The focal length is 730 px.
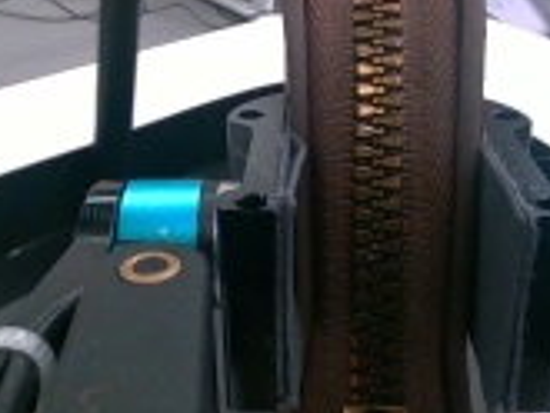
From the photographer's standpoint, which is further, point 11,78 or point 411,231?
point 11,78

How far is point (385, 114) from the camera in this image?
0.09 m

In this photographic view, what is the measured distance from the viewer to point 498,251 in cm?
8.4

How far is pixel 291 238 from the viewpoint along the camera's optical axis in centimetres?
8.5

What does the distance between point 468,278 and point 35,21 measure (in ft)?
7.02

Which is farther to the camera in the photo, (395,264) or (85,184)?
(85,184)

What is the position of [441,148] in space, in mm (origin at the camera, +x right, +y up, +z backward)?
(21, 7, -90)

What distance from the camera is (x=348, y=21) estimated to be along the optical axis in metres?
0.09

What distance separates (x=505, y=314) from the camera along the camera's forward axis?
8.3 centimetres

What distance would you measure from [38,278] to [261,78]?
196 mm

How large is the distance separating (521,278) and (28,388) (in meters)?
0.05

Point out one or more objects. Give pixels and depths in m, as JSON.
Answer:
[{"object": "pouch", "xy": [378, 204], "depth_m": 0.093}]

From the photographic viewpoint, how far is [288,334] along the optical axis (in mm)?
88

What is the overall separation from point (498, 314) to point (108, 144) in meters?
0.17

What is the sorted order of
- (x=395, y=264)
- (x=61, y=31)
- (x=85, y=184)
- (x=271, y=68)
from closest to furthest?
1. (x=395, y=264)
2. (x=85, y=184)
3. (x=271, y=68)
4. (x=61, y=31)

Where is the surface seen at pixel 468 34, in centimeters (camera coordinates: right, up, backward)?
(2.4, 2.2, -8.9)

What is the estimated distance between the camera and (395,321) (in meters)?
0.10

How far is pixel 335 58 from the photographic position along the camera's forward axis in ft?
0.29
